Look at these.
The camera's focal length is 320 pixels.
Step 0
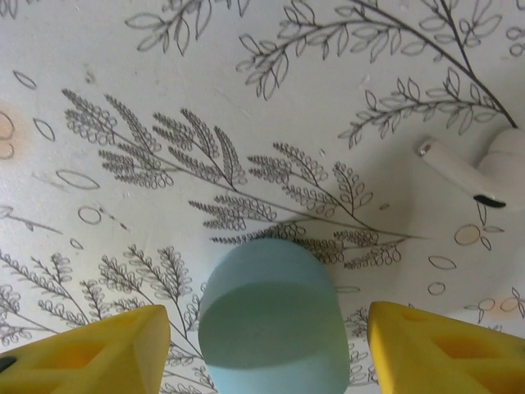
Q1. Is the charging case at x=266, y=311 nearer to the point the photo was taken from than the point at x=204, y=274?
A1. Yep

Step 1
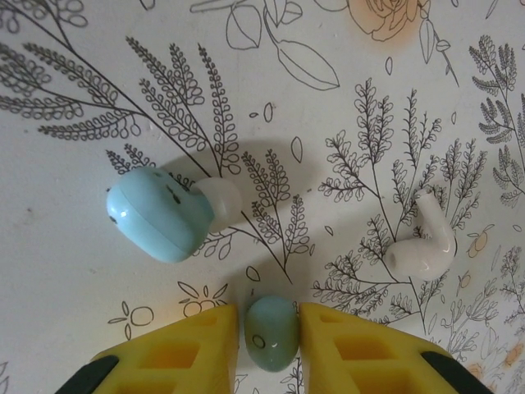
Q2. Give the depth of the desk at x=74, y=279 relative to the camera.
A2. 6.9 cm

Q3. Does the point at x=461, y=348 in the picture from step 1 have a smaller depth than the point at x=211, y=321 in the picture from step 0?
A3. Nope

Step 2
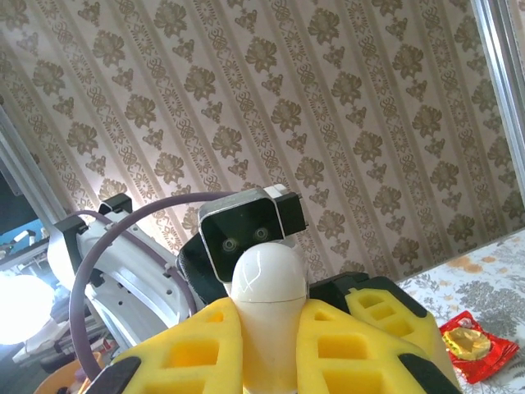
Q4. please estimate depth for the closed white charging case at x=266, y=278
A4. 8.4 cm

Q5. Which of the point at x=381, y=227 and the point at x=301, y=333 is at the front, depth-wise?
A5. The point at x=301, y=333

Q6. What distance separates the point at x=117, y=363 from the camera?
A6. 6.1 cm

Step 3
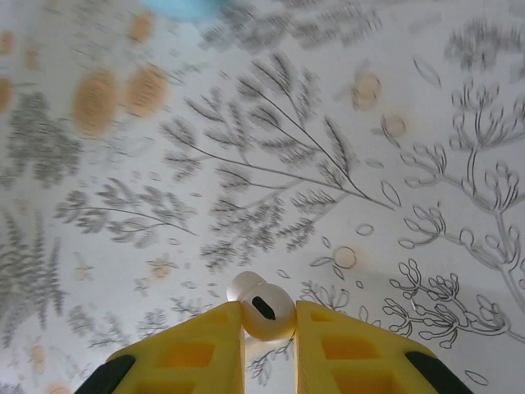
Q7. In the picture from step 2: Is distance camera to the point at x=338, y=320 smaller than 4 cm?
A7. Nope

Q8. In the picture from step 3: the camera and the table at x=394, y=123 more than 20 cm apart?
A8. Nope

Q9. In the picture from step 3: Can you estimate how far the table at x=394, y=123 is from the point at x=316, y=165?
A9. 3.4 cm

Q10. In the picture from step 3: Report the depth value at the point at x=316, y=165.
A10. 13.6 cm

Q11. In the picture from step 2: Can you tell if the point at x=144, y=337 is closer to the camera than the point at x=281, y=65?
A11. Yep

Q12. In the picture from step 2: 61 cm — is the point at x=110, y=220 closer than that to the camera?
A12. Yep

